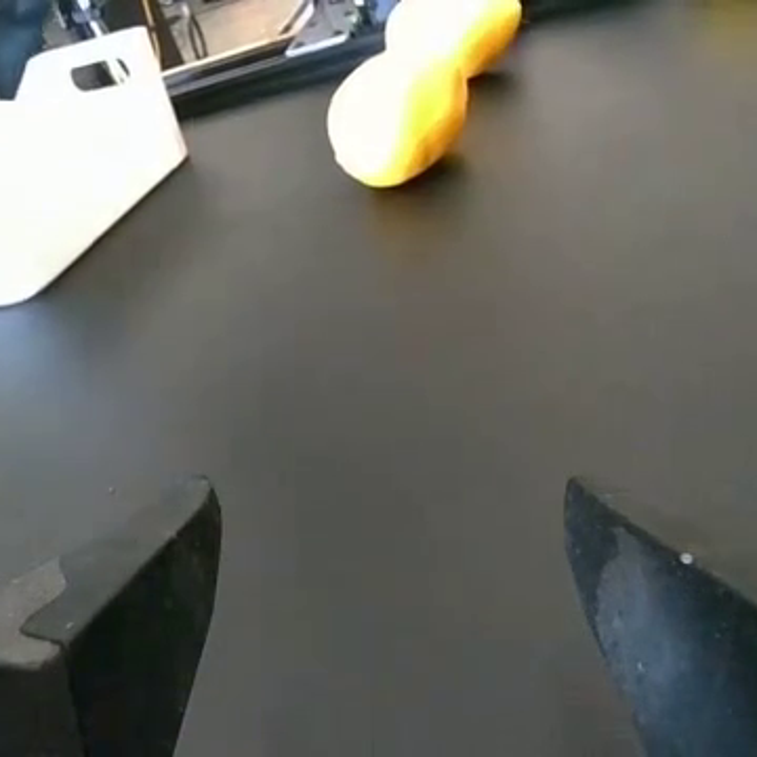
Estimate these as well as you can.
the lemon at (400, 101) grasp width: 6.4 centimetres
